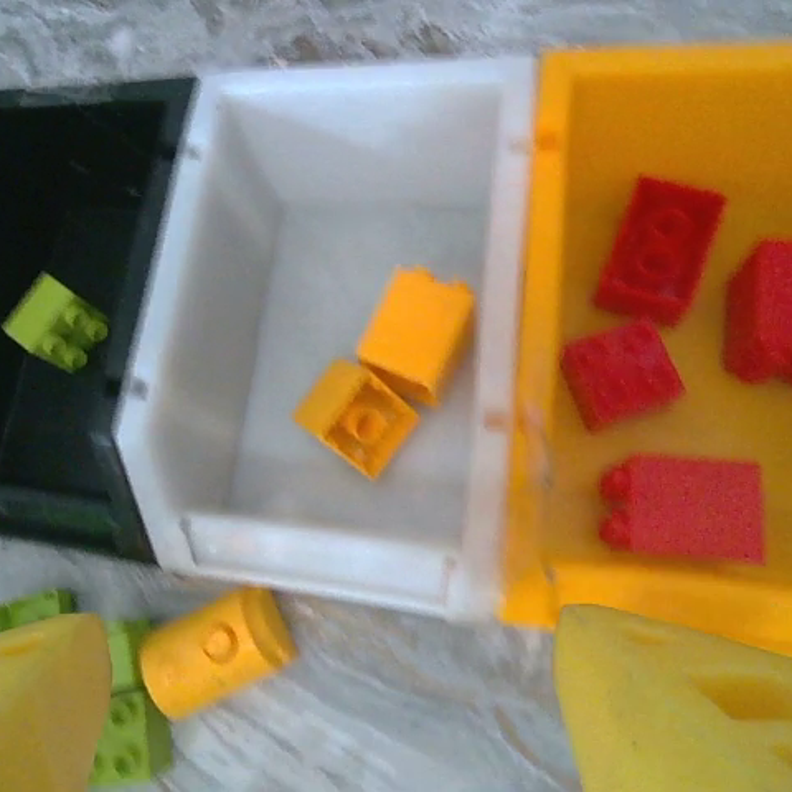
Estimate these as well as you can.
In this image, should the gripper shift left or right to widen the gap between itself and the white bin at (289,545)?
Right.

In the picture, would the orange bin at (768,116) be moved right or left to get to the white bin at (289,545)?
Left.

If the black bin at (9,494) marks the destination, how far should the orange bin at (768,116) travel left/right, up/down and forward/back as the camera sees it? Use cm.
26.6 cm to the left, then 12.8 cm down, then 4.3 cm forward.

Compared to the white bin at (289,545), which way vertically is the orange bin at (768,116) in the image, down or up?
Up.

